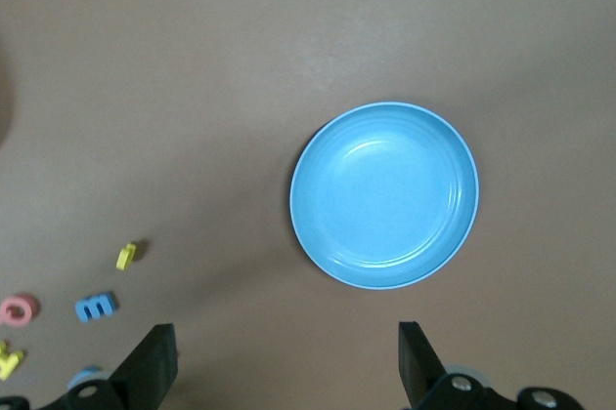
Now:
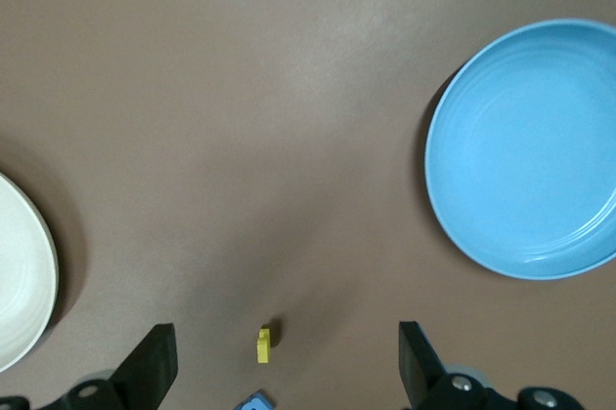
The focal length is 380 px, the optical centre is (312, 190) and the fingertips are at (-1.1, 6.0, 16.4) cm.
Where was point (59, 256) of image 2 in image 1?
out of view
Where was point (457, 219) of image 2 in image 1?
[305, 217]
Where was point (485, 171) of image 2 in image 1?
[340, 192]
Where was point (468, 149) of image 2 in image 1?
[335, 171]
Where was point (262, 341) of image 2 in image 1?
[125, 252]
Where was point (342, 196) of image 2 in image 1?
[231, 168]
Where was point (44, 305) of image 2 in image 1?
out of view
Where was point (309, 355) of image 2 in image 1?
[160, 278]
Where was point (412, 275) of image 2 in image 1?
[260, 246]
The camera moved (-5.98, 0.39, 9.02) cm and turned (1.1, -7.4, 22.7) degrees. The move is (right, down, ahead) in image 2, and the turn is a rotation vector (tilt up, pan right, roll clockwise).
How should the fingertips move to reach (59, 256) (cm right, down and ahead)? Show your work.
In image 1: out of view, so can't triangulate
Depth by eye ≈ 31.6 cm
Right of the camera ≈ -21.4 cm
Down from the camera ≈ 5.5 cm
Offset = (right, down, depth) − fingertips = (-21.4, 5.5, 31.6) − (-1.1, 6.0, 16.4) = (-20.3, -0.5, 15.2) cm
If I closed now, would that point be between the fingertips? no
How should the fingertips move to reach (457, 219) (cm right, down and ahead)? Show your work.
In image 1: (305, 217)
Lens distortion: small
Without the rotation = (305, 217) rotated by (-1.1, 7.4, -22.7) degrees = (366, 215)
Parallax in x = 366 − 457 = -91 px
Pixels from centre = 366 − 312 = 54 px
Depth = (focal length × move right − pixels from centre × move ahead) ÷ parallax = (380 × (-5.98) − 54 × 9.02) ÷ (-91) = (-2272.4 − 487.08) ÷ (-91) = -2759.48 ÷ (-91) = 30.3 cm
Right of the camera = (x − centre x) × depth ÷ focal length = (457 − 312) × 30.3 ÷ 380 = 11.6 cm
Down from the camera = (y − centre y) × depth ÷ focal length = (219 − 190) × 30.3 ÷ 380 = 2.3 cm
Offset = (right, down, depth) − fingertips = (11.6, 2.3, 30.3) − (-1.1, 6.0, 16.4) = (12.7, -3.7, 13.9) cm
If I closed now, would that point be between the fingertips? no
